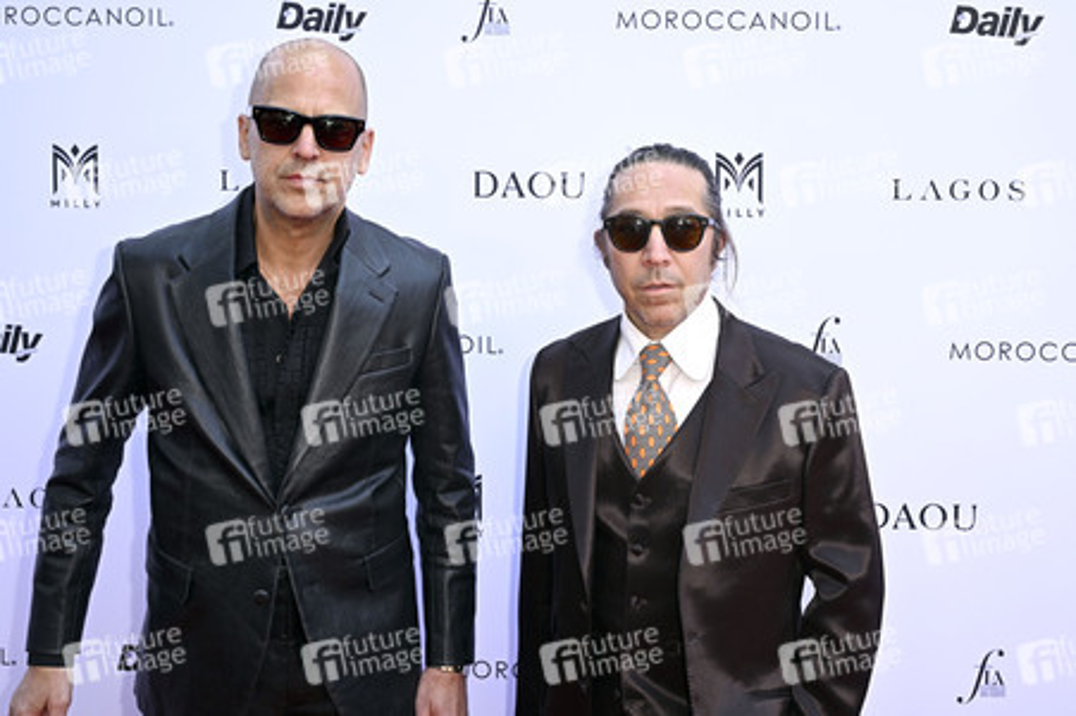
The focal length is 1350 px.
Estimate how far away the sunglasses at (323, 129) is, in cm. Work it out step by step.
Edges: (250, 115), (365, 130)
Actual size: about 15.9 cm
Apparent size = sqrt((365 - 250)^2 + (130 - 115)^2) = 116 px
Depth = focal length * actual size / apparent size = 1350 * 15.9 / 116 = 185.0 cm
